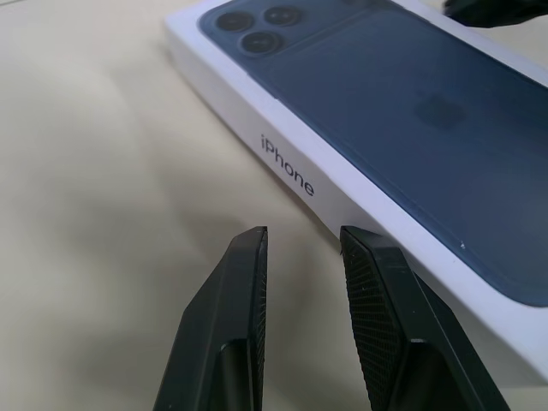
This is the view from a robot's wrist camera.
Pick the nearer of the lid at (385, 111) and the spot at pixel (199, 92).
the lid at (385, 111)

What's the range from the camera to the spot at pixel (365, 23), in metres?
0.126 metres

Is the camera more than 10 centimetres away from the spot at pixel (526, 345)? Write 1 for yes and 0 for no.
0

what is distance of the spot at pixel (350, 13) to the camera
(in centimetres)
13.2 centimetres

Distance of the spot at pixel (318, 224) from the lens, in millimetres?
122 millimetres

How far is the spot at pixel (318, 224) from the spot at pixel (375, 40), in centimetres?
7.0 centimetres

